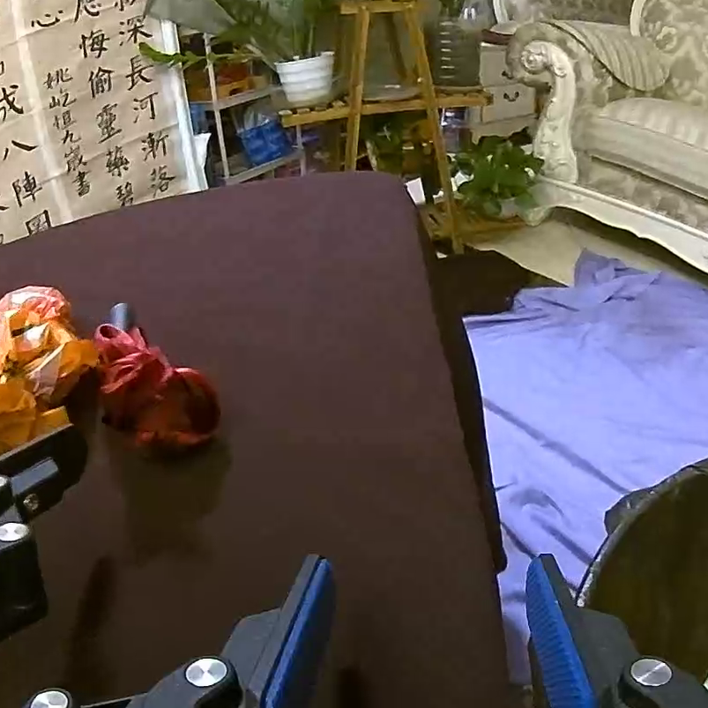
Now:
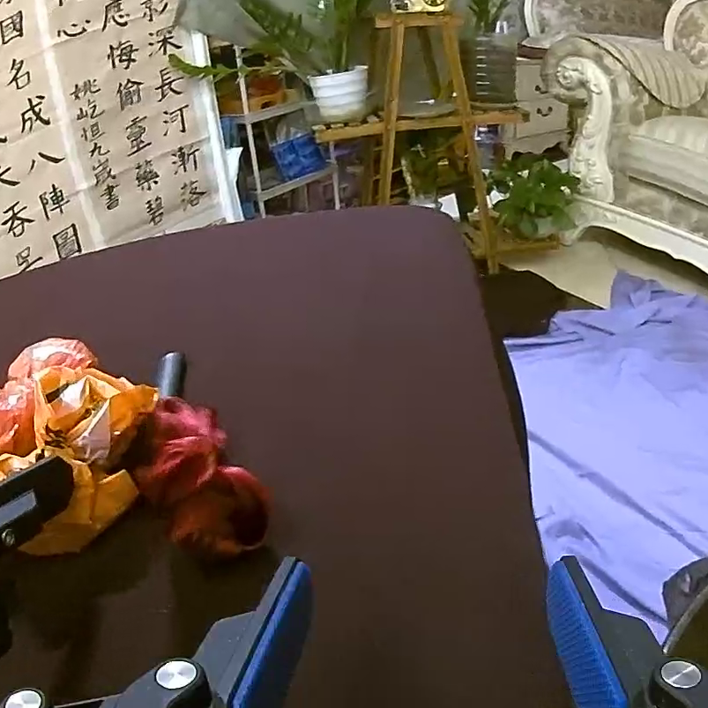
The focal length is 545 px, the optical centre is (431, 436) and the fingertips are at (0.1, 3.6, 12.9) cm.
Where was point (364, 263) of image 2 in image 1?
[316, 220]
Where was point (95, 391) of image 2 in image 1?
[53, 335]
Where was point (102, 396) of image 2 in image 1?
[58, 341]
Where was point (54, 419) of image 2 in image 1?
[14, 351]
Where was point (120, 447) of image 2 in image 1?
[64, 387]
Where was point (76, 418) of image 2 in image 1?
[33, 355]
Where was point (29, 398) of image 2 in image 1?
[0, 333]
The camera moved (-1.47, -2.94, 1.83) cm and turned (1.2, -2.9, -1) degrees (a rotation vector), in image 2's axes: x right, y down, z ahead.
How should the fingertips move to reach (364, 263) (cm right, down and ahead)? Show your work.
In image 1: (316, 220)
Lens distortion: too large to triangulate
Depth ≈ 29.8 cm
Right of the camera ≈ -3.8 cm
Down from the camera ≈ -9.9 cm
From the fingertips = (right, down, depth) - fingertips = (-3.8, -9.9, 29.8) - (0.1, 3.6, 12.9) = (-3.9, -13.5, 16.9) cm
Between the fingers? no
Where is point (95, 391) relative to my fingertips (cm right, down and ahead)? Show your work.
In image 1: (53, 335)
Lens distortion: too large to triangulate
Depth ≈ 15.4 cm
Right of the camera ≈ -11.1 cm
Down from the camera ≈ -1.5 cm
From the fingertips = (right, down, depth) - fingertips = (-11.1, -1.5, 15.4) - (0.1, 3.6, 12.9) = (-11.2, -5.1, 2.5) cm
Between the fingers? no
